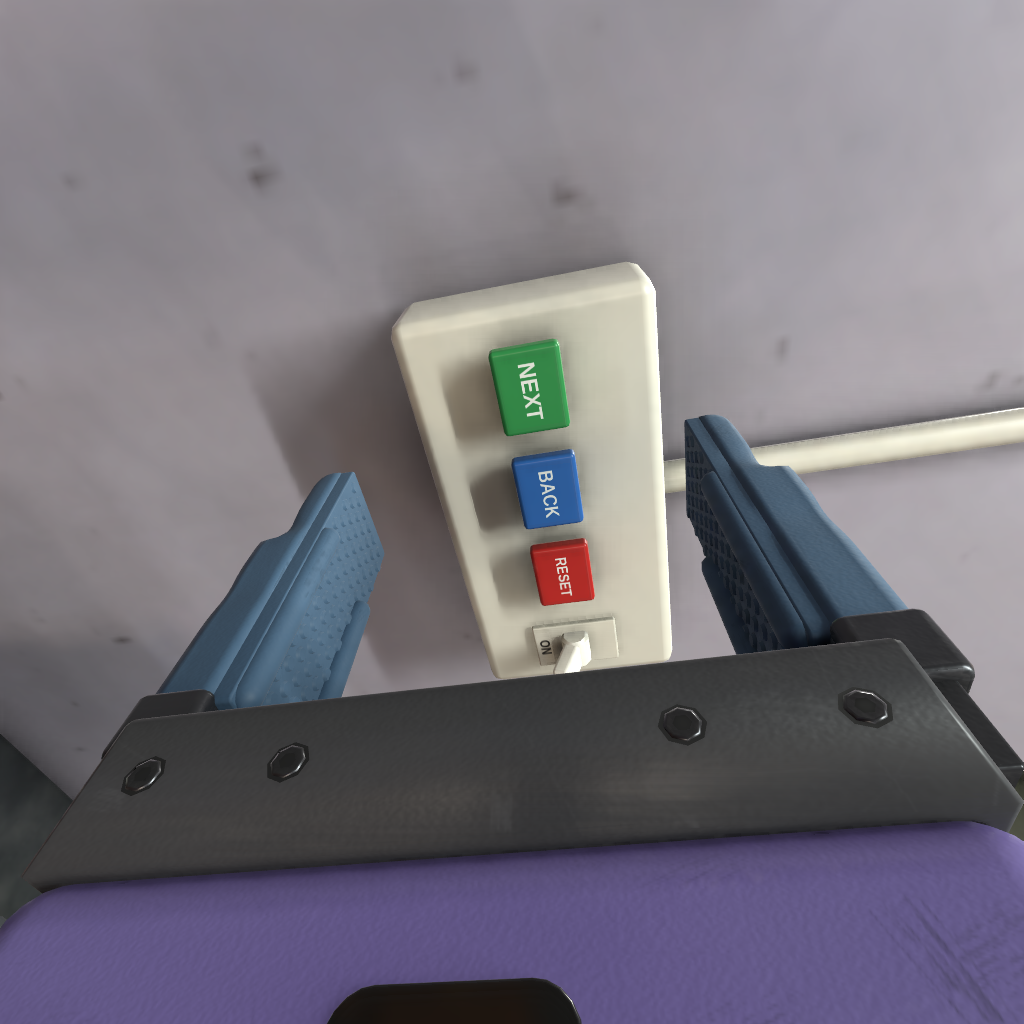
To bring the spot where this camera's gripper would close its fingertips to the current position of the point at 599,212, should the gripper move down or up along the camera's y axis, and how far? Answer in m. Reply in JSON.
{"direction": "up", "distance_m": 0.112}

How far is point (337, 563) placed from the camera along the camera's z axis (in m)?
0.133

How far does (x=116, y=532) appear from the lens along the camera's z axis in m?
0.315

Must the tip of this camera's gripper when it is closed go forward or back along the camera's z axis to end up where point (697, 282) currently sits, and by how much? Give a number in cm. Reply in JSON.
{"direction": "forward", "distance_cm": 8.3}

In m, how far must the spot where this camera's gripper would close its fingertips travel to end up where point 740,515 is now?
0.063

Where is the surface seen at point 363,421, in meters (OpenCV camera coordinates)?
(-0.072, -0.044, 0.274)

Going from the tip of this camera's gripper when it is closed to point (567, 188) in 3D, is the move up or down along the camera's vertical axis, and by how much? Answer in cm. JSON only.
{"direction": "up", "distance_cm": 11.9}

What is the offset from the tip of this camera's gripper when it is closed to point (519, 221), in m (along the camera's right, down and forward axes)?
(0.000, -0.109, 0.072)

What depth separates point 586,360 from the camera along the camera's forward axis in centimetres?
21.5

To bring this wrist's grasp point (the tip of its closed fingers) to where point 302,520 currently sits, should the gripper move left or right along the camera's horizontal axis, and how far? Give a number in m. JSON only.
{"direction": "left", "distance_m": 0.052}

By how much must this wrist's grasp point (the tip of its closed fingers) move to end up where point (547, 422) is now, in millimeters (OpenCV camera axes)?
(11, -29, 63)

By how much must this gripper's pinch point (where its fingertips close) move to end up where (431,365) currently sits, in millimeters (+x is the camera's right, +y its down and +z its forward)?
(-34, -50, 64)

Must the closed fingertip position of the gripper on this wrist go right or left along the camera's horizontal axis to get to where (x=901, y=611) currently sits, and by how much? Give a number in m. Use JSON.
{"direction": "right", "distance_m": 0.049}

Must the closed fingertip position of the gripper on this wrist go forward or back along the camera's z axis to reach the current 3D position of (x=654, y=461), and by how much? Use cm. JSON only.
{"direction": "forward", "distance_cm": 8.5}

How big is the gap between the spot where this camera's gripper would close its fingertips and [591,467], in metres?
0.093

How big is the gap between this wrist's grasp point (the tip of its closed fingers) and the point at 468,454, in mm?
89

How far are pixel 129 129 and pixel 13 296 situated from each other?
3.72 inches

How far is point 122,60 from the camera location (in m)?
0.200

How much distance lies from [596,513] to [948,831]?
0.683 feet

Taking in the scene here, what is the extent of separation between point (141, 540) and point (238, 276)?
167 millimetres
